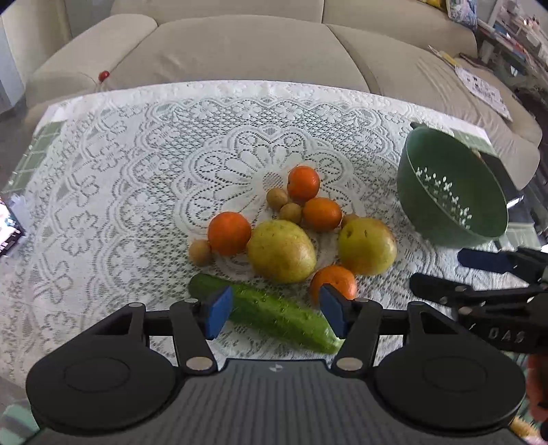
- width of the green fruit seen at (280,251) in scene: 6.2 centimetres
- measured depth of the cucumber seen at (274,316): 21.5 centimetres
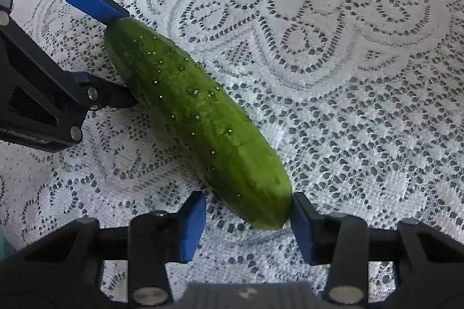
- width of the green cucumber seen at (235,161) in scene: 3.0 centimetres
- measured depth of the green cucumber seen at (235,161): 13.3 centimetres
